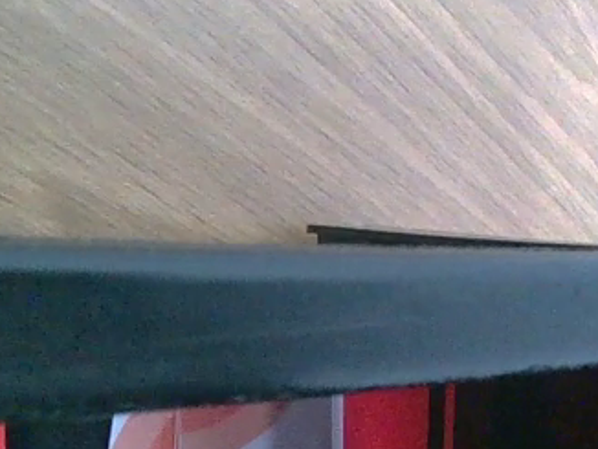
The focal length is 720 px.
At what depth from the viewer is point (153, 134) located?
0.121m

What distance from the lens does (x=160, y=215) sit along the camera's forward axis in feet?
0.399

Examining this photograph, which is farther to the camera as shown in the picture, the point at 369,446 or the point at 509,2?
the point at 509,2

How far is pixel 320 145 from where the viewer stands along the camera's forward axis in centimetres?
13.5

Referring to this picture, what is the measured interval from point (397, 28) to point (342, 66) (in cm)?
1.5

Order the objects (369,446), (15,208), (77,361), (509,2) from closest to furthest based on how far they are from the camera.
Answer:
(77,361)
(15,208)
(369,446)
(509,2)

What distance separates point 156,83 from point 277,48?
23 millimetres

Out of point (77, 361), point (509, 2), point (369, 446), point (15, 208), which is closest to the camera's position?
point (77, 361)

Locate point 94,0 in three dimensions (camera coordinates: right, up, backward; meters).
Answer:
(-0.032, 0.035, -0.116)

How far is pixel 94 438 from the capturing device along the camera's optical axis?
0.116 m

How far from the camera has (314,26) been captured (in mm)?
134

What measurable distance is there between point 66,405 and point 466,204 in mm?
118

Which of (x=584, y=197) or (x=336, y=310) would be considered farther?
(x=584, y=197)

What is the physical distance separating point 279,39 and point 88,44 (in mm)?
33

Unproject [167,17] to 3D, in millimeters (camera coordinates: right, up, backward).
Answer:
(-21, 34, -122)

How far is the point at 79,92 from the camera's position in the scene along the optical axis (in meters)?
0.115

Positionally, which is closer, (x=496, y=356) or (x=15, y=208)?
(x=496, y=356)

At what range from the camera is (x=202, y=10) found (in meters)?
0.124

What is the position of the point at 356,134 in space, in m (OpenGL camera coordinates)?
(0.011, 0.017, -0.139)

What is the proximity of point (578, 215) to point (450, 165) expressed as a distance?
40mm

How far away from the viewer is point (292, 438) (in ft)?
0.420

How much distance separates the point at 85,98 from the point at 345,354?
79 mm

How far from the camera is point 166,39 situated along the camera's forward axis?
0.399ft
